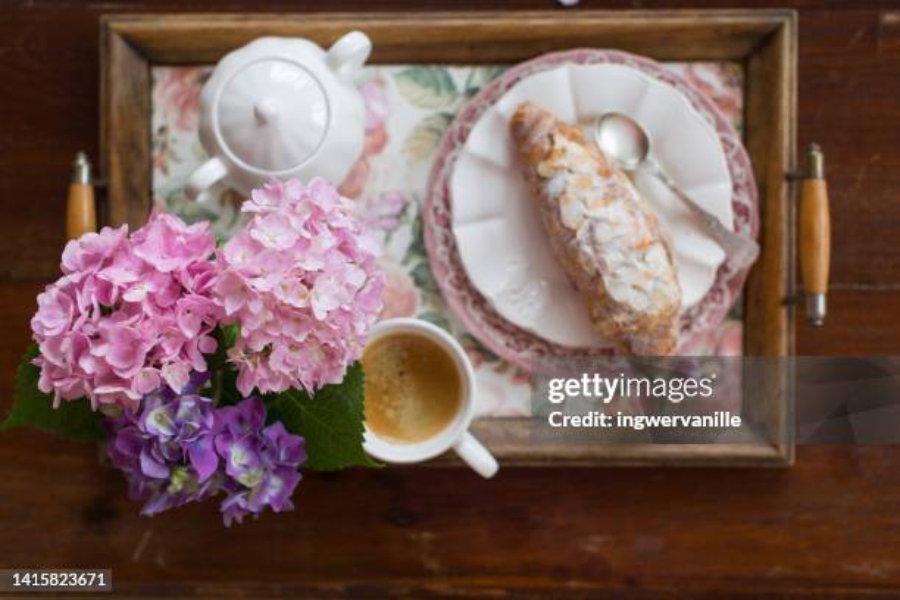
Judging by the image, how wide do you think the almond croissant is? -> 0.066 meters.
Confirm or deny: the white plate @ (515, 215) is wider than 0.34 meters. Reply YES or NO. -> NO.
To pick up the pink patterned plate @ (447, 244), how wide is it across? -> 0.219 meters.
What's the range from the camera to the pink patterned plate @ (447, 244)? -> 0.848 meters.
